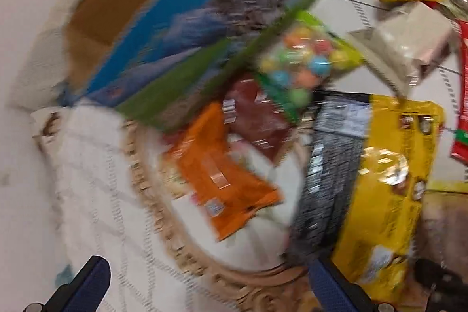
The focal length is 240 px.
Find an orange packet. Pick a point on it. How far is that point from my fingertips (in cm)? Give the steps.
Where the fingertips would meet: pixel (208, 248), depth ~ 13.1 cm
Orange packet: pixel (227, 171), depth ~ 18.7 cm
Forward = object depth - fingertip depth = 18.7 - 13.1 = 5.6 cm
Right of the fingertips ~ 1.4 cm
Down from the fingertips ~ -4.5 cm
Total distance = sqrt(forward**2 + right**2 + down**2) = sqrt(5.6**2 + 1.4**2 + (-4.5)**2) = 7.3 cm
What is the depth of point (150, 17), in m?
0.11
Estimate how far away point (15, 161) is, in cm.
87.8
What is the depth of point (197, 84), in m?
0.17
